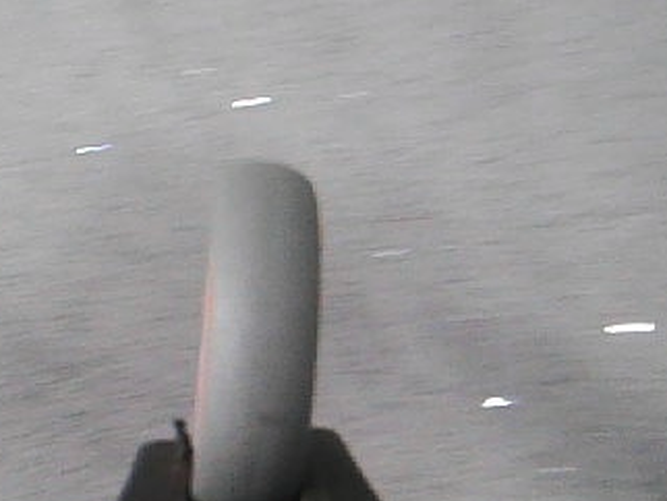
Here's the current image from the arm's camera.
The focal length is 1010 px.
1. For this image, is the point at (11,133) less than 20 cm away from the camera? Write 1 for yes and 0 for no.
0
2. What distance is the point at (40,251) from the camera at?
about 50.1 cm
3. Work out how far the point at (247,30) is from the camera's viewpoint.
about 53.9 cm
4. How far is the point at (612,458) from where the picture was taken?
about 35.3 cm
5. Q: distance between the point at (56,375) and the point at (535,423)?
about 21.3 cm
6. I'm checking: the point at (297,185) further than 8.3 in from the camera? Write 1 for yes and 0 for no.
0
